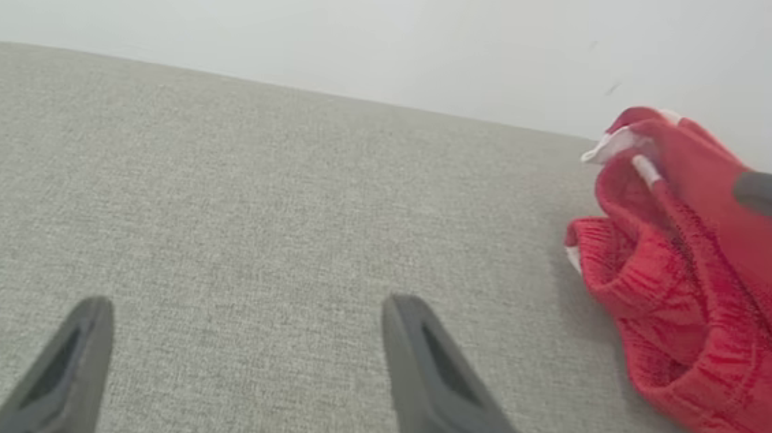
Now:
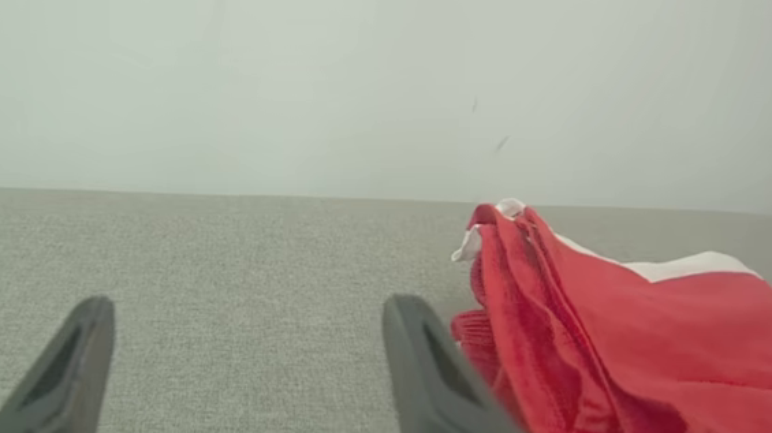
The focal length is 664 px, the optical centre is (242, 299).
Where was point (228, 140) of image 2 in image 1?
[338, 40]
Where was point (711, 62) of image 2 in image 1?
out of view
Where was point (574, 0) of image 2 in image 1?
out of view
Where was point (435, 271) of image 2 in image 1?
[549, 183]
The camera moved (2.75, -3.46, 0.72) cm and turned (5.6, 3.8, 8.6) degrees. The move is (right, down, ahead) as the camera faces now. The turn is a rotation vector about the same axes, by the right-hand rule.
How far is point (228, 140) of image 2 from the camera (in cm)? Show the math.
Same point in image 1: (338, 40)
Lens distortion: small
Without the rotation = (338, 40) rotated by (-5.6, -3.8, -8.6) degrees = (258, 106)
Shift in y = 106 - 140 = -34 px
Pixels from centre = 106 - 299 = -193 px
Depth = (focal length * move down - pixels from centre * move ahead) / shift = (664 * (-3.46) - (-193) * 0.72) / (-34) = (-2297.44 - (-138.96)) / (-34) = -2158.48 / (-34) = 63.5 cm
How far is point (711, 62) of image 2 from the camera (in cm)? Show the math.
Same point in image 1: out of view, so can't triangulate
Estimated depth: about 60.9 cm
